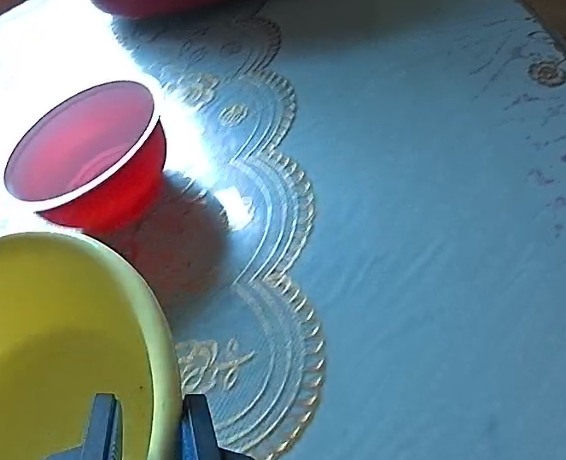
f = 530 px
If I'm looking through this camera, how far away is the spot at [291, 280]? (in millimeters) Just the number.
261
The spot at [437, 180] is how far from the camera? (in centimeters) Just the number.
28
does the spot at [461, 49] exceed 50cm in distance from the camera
No.
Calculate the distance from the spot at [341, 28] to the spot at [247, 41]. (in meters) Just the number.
0.08
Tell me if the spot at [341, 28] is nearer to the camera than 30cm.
No.
